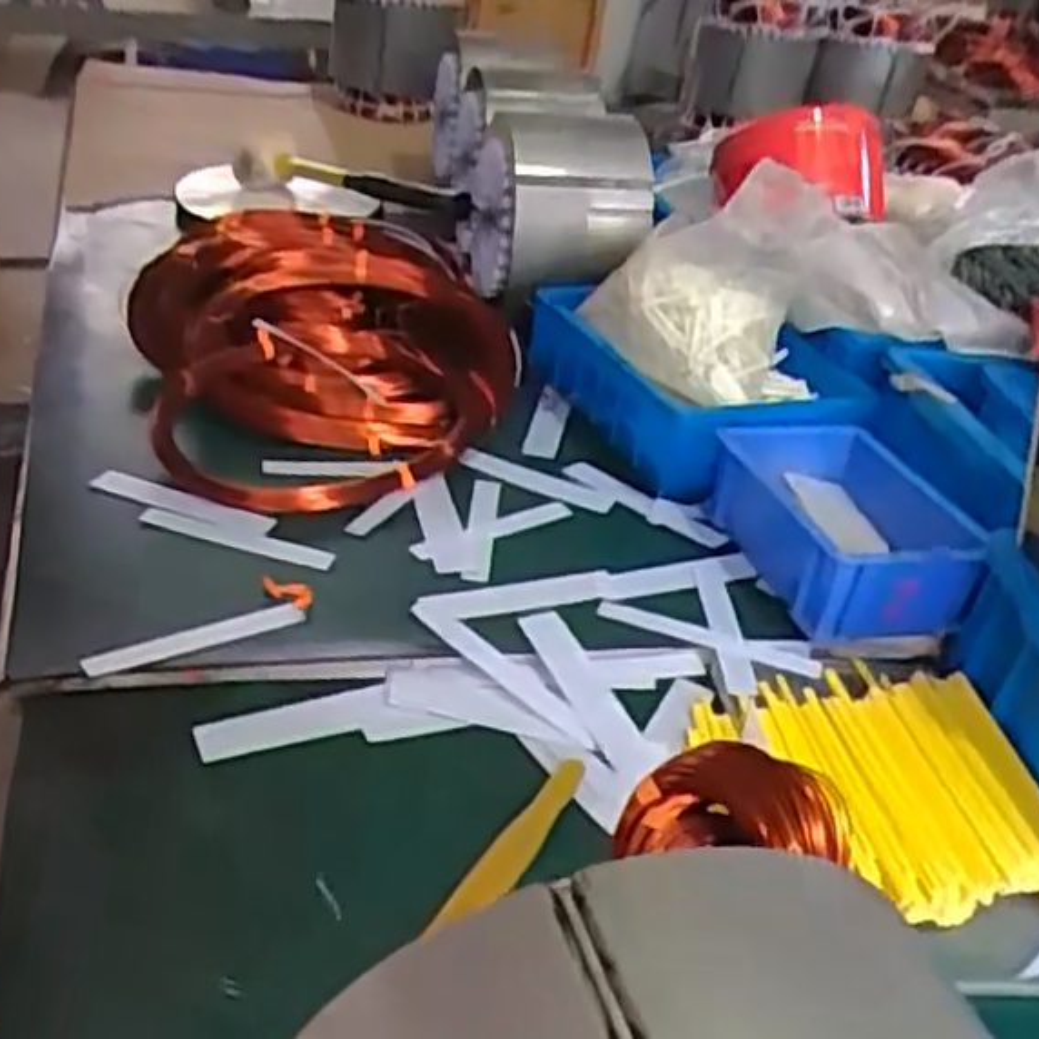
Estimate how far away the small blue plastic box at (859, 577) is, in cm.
63.6
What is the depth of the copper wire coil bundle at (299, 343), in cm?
79.1
